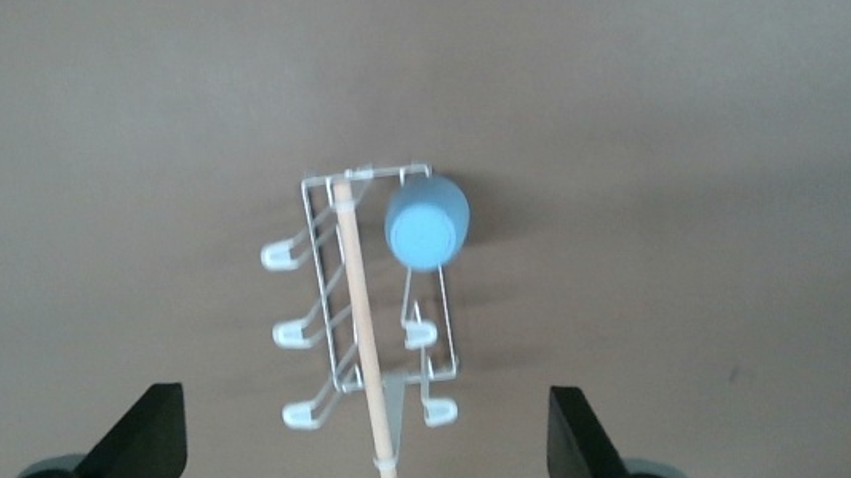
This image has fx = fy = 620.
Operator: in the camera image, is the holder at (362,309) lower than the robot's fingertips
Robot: No.
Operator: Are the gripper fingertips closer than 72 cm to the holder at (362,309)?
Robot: Yes.
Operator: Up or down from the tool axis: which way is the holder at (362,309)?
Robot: Move down.
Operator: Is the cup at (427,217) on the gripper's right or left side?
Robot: The cup at (427,217)? right.
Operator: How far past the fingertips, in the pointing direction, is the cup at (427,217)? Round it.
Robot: Close to 33 cm.
